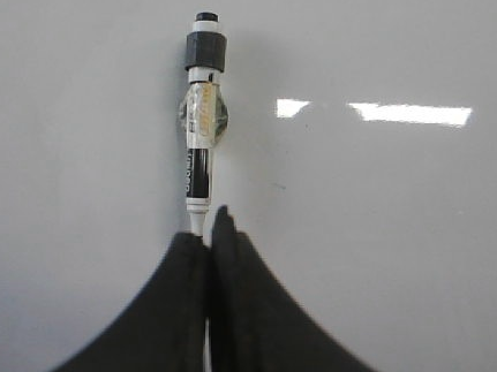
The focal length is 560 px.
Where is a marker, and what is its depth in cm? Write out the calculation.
Location: (203, 112)
Edge pixels: (203, 13), (203, 224)
Apparent span = 224 - 13 = 211 px
Physical span ~ 12.5 cm
Distance = focal length * physical span / apparent span = 560 * 12.5 / 211 = 33.2 cm
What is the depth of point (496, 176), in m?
0.345
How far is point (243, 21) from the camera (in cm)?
35.4
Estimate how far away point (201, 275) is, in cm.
10.8
